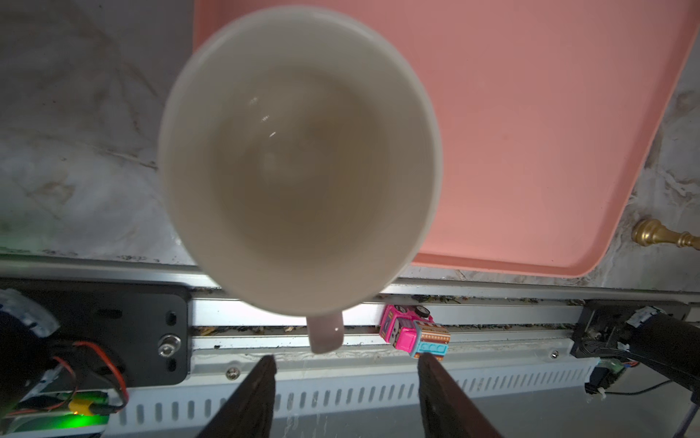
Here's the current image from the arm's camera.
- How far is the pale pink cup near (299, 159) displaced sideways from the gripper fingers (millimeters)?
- Left by 26 millimetres
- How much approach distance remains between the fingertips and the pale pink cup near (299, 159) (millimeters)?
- About 90 millimetres
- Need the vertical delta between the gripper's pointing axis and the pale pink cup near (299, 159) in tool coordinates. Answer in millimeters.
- Up by 57 millimetres
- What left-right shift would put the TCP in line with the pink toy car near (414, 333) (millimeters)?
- Right by 56 millimetres
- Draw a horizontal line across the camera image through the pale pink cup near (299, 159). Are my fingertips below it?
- Yes
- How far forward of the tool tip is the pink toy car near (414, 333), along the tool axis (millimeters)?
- About 78 millimetres
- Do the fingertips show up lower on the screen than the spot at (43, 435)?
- No
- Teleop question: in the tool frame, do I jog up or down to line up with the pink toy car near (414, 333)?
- Down
